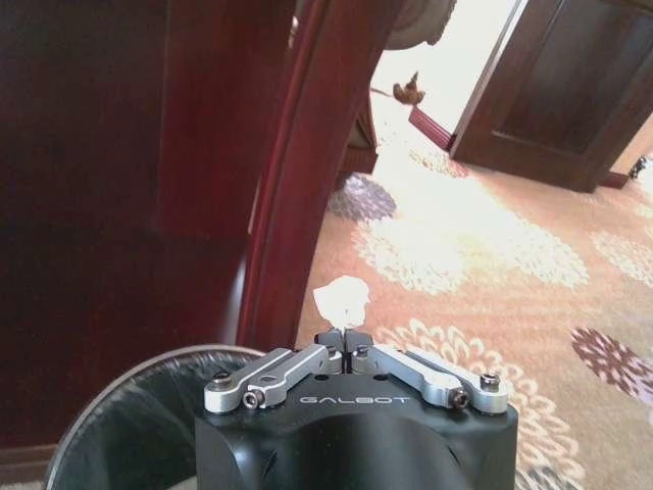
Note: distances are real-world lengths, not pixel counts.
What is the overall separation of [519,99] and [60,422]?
1935 mm

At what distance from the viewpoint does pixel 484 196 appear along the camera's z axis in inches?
63.24

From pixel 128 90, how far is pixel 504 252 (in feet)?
3.650

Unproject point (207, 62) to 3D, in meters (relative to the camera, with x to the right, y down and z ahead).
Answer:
(-0.178, -0.287, 0.615)

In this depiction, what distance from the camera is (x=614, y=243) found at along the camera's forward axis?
5.274ft

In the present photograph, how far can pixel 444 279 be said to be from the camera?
103.2cm

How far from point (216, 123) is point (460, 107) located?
60.53 inches

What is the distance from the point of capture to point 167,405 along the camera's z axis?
1.218 feet

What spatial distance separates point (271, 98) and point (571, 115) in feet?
5.596

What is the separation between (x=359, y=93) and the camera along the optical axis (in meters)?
0.338

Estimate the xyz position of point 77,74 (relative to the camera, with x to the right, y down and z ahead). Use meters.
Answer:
(-0.363, -0.257, 0.584)

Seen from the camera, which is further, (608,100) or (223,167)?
(608,100)

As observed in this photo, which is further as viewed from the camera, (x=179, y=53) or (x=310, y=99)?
(x=179, y=53)

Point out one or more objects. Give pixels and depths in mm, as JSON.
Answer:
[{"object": "trash bin", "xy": [122, 425], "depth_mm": 340}]

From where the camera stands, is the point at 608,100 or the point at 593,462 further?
the point at 608,100

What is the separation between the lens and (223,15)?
1.907 ft

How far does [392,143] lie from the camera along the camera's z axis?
6.108 ft

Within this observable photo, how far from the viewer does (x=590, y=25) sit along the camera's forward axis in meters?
1.584
